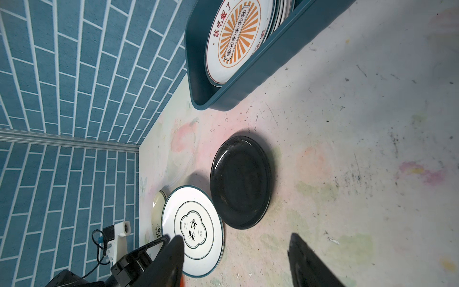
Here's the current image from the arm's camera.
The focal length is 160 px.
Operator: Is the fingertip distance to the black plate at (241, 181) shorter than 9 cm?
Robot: no
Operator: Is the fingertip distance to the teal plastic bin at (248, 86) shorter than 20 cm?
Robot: no
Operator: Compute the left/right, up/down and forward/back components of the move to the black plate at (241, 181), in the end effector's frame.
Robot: right: 1.8 cm, down: 9.5 cm, forward: 17.9 cm
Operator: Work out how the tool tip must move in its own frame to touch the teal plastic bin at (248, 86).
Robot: right: 3.0 cm, up: 5.3 cm, forward: 23.0 cm
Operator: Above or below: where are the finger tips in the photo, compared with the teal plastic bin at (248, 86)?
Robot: below
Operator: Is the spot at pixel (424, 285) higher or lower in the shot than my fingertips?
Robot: lower
